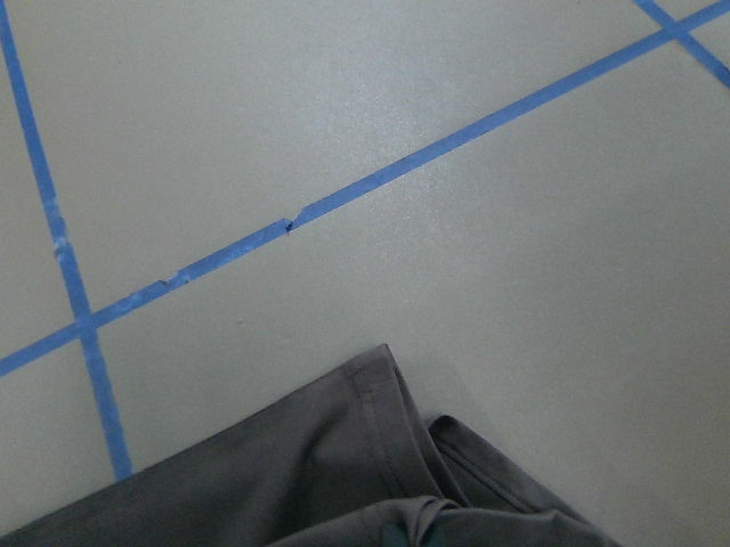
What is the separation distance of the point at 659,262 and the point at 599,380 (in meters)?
0.072

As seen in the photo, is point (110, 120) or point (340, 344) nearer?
point (340, 344)

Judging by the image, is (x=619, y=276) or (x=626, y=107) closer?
(x=619, y=276)

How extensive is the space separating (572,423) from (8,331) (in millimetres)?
307

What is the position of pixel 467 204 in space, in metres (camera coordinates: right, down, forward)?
(0.057, -0.038, 0.297)

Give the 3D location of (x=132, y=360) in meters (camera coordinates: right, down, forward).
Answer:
(-0.126, 0.048, 0.284)

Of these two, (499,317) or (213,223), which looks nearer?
(499,317)

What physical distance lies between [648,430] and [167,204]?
28.6 cm

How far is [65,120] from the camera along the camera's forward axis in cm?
36.1

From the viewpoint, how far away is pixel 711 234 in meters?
0.274

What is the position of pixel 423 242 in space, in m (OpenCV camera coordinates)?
(0.032, -0.016, 0.290)

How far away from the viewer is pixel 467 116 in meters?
0.321

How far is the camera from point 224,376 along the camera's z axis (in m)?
0.274

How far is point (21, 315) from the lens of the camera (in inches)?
11.95

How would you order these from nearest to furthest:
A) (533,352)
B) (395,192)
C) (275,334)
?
(533,352), (275,334), (395,192)

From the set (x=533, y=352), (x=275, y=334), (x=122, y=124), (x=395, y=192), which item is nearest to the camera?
(x=533, y=352)

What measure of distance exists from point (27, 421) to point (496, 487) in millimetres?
241

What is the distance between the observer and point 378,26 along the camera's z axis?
36.0 cm

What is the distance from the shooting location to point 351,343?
0.895 ft

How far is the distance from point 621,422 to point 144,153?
314 millimetres

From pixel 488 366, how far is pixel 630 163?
0.143m

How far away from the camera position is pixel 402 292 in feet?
0.918

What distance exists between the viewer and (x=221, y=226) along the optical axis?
0.311 metres
